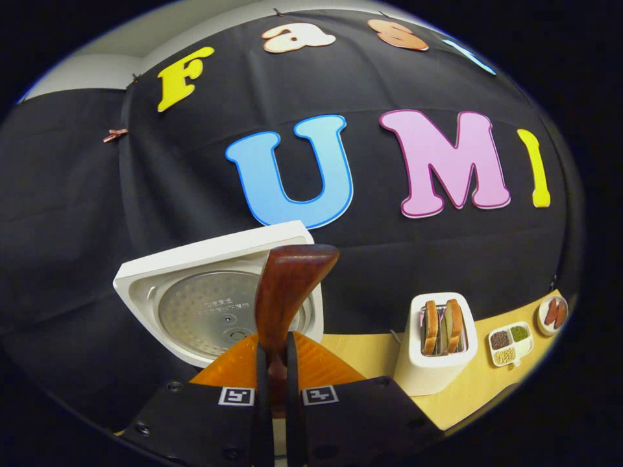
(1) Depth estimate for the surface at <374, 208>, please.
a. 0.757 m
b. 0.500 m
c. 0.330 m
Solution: b.
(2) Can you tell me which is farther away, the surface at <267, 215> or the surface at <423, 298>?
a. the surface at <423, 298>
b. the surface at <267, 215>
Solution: b.
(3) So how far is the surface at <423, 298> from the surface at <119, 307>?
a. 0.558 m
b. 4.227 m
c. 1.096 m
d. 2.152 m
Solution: c.
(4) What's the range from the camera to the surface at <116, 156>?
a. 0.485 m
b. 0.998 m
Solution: a.
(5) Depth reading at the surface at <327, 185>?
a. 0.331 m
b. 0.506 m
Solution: b.
